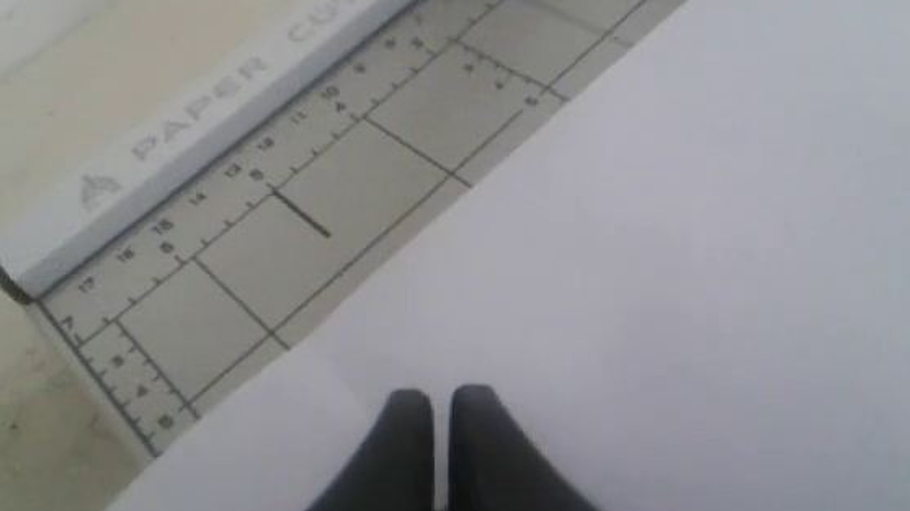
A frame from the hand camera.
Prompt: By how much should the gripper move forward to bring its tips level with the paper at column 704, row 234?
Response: 1.3 in ahead.

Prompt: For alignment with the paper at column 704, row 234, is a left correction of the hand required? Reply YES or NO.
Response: NO.

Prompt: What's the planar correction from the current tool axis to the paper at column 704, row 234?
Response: You'd move 2.0 in right and 0.9 in up.

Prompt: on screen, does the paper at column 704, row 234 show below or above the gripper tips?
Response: In the photo, the paper at column 704, row 234 is above the gripper tips.

